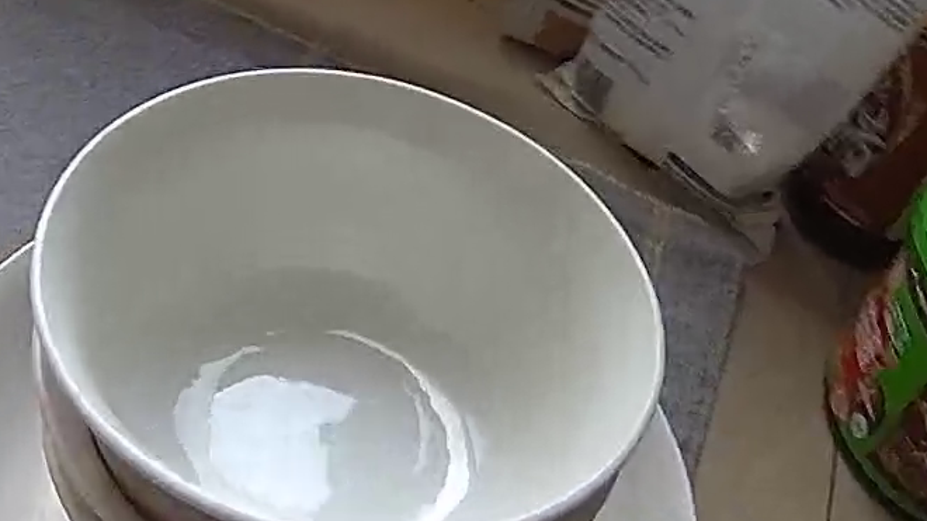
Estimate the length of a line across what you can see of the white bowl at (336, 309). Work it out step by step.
True size ≈ 10.4 cm
Edges: (38, 248), (658, 382)
Apparent size = √((658 − 38)² + (382 − 248)²) = 634 px
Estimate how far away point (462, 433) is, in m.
0.207
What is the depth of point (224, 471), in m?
0.192
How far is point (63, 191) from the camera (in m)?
0.171
